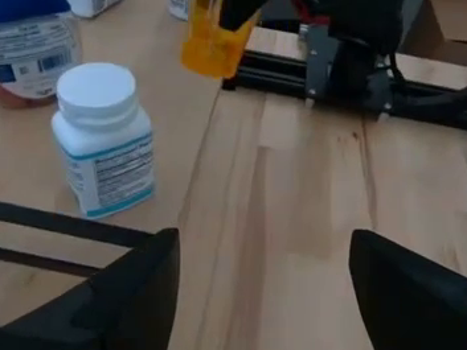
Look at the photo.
Which edge of the image, right or left, should be trimmed inward to remove the blue bottle at <17, 35> while keeping the white bottle at <105, 135>?
Answer:
left
In OpenGL-style texture coordinates with v = 0 at the bottom of the image, which has the smaller v, the white bottle at <105, 135> or the blue bottle at <17, 35>?
Answer:
the white bottle
After swapping the positions of the blue bottle at <17, 35> and the white bottle at <105, 135> in an editor, which side of the blue bottle at <17, 35> is the white bottle at <105, 135> on, right or left?
Answer:
left
